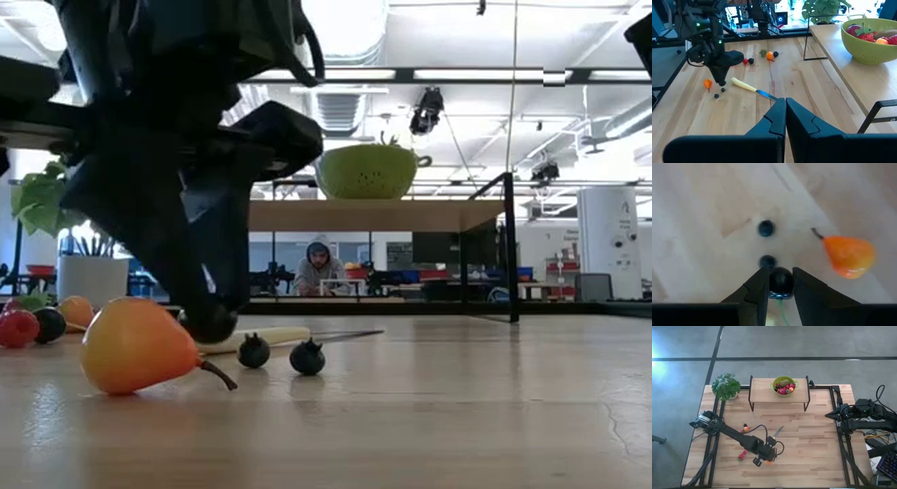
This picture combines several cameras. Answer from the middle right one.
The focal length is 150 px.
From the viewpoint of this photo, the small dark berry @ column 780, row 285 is 11 cm away.
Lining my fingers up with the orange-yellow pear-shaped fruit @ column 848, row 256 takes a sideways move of 5 cm to the right.
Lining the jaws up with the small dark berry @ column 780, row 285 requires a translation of 0 cm to the left and 1 cm down.
